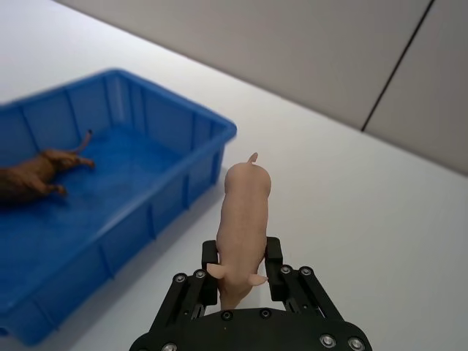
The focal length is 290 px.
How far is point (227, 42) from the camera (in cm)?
51.3
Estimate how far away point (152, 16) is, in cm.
57.1
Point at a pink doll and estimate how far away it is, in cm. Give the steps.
Position in the image: (243, 212)
Opposite edges: (218, 230), (266, 232)
Size in pixels = √((266 - 218)² + (232 - 230)²) = 48 px
Actual size ≈ 2.8 cm
Distance = focal length × actual size / size in pixels = 290 × 2.8 / 48 = 16.9 cm
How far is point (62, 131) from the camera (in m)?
0.304
